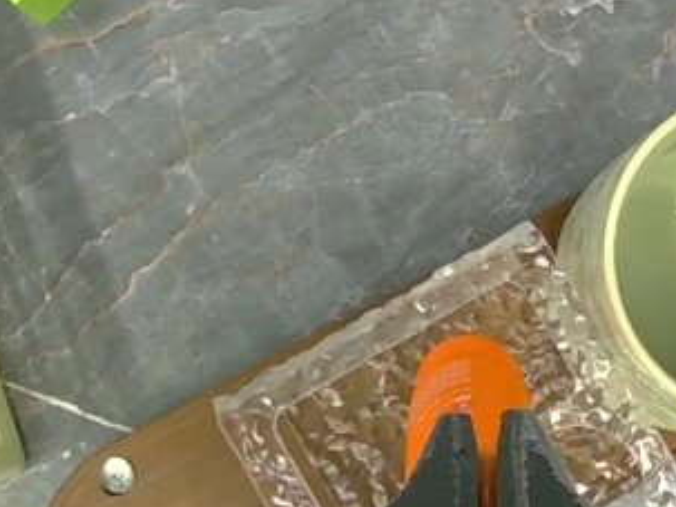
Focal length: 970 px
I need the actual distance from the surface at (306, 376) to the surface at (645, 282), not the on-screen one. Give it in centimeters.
14.0
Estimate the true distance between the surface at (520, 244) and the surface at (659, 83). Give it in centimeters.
14.3
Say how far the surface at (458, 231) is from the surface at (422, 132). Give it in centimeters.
4.0
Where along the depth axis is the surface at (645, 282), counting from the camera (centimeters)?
33.5
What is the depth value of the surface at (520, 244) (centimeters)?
25.8
